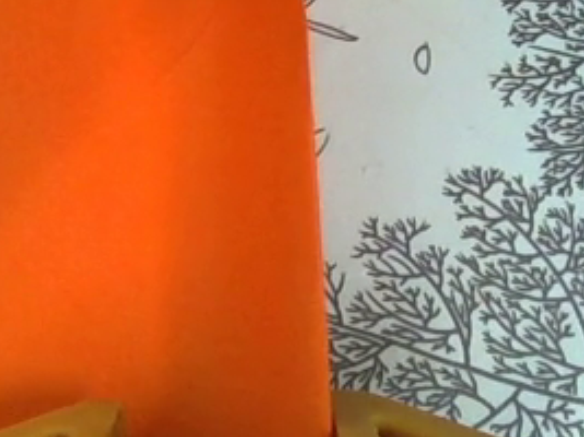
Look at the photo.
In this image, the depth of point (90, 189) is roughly ten centimetres.
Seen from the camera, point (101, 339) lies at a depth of ten centimetres.
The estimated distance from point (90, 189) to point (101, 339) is two centimetres.
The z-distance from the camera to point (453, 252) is eleven centimetres.
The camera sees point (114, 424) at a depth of nine centimetres.
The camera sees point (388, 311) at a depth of eleven centimetres.
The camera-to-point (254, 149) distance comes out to ten centimetres.
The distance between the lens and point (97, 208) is ten centimetres.
